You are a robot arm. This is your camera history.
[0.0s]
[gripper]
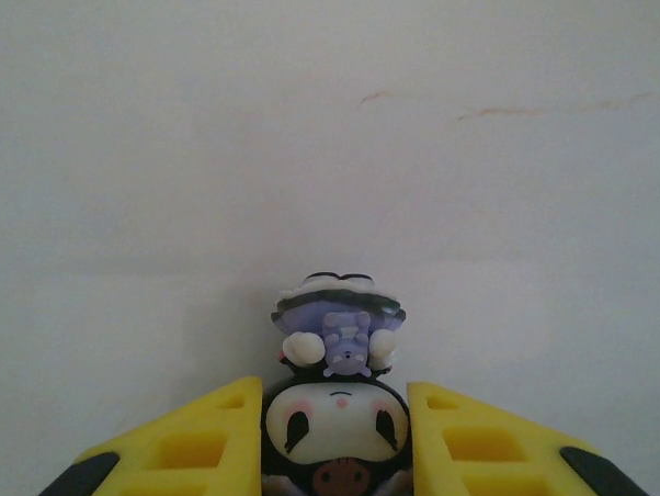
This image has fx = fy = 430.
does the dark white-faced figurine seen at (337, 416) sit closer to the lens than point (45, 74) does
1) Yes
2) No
1
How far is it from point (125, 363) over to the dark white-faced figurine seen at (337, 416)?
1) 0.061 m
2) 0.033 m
1
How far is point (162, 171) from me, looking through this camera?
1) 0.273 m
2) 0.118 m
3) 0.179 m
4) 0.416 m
2
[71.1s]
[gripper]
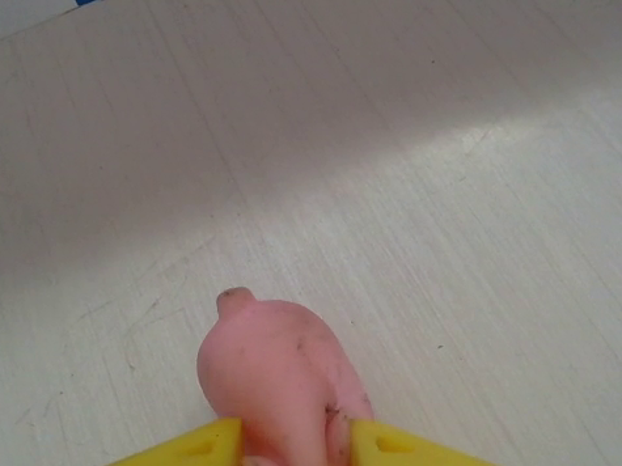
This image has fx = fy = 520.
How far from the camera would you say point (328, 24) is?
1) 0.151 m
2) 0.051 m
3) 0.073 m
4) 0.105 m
1
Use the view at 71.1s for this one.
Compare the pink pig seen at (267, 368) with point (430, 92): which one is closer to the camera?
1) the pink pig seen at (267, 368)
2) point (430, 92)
1
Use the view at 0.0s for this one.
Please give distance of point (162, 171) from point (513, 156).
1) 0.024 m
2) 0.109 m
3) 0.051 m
2
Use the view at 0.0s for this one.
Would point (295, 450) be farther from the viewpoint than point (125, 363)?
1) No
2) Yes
1
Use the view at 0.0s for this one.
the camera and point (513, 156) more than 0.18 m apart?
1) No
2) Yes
1
